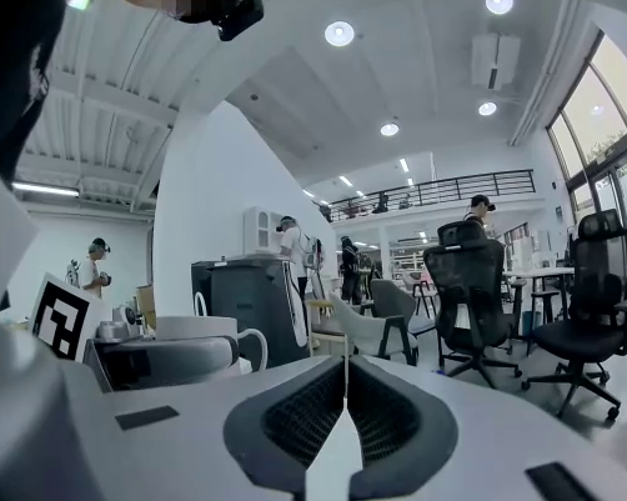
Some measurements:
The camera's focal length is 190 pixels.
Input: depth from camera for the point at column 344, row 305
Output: 101.2 cm.
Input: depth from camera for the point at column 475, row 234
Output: 81.0 cm.
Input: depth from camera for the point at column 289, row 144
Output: 673.1 cm.
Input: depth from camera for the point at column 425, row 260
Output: 110.8 cm.
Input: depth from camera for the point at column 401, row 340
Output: 93.5 cm.
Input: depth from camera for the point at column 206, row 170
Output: 235.9 cm.
